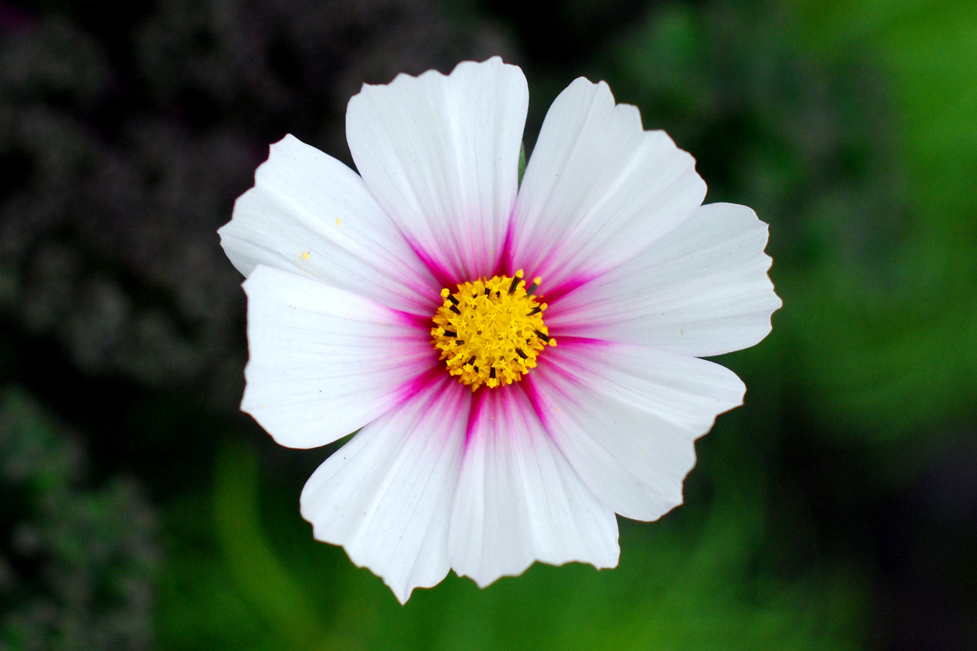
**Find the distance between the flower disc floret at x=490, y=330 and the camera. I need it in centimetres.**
15.3 centimetres.

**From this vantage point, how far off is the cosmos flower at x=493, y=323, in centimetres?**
15.3 centimetres.

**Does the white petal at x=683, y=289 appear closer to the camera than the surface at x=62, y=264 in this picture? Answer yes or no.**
Yes.

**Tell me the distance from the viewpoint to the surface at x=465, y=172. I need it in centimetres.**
14.8 centimetres.

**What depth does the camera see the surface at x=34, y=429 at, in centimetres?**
20.2 centimetres.

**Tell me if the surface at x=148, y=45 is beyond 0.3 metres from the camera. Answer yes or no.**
No.

